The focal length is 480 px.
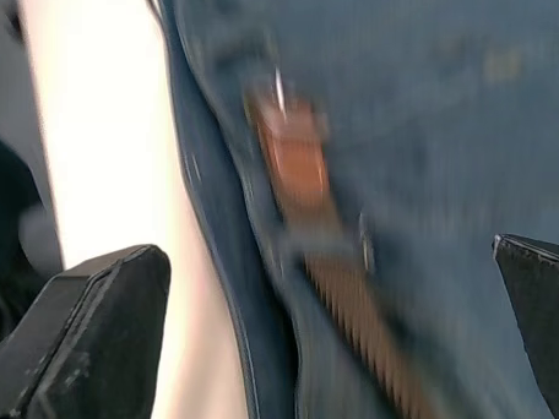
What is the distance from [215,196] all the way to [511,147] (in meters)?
0.120

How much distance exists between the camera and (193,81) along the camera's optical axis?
0.747 feet

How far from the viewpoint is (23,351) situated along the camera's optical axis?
6.3 centimetres

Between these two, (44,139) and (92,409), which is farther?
(44,139)

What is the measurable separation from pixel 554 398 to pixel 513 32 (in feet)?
0.628

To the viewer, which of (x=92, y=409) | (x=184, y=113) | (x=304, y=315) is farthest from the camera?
(x=184, y=113)

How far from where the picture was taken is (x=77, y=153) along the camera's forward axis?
23.9 cm

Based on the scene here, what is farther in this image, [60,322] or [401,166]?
[401,166]

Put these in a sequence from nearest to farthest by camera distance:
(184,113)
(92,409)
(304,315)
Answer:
(92,409) < (304,315) < (184,113)

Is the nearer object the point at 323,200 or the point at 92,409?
the point at 92,409

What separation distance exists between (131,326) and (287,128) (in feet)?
0.427

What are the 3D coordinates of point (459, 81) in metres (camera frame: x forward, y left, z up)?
(0.210, -0.080, 0.057)

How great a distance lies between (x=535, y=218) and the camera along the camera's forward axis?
0.171 metres

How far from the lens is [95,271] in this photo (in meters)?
0.081

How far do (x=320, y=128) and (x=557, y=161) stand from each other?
0.095 metres

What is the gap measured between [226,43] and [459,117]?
115mm

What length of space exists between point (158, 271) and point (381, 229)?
9.7cm

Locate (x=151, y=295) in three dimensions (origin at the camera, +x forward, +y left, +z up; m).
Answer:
(0.090, 0.024, -0.016)

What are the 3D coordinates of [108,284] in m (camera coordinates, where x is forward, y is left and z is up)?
(0.075, 0.026, -0.011)

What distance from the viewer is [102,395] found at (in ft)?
0.221

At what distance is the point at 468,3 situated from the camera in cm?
23.4

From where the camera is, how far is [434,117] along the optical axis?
203mm

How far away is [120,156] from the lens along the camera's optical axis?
0.753 feet
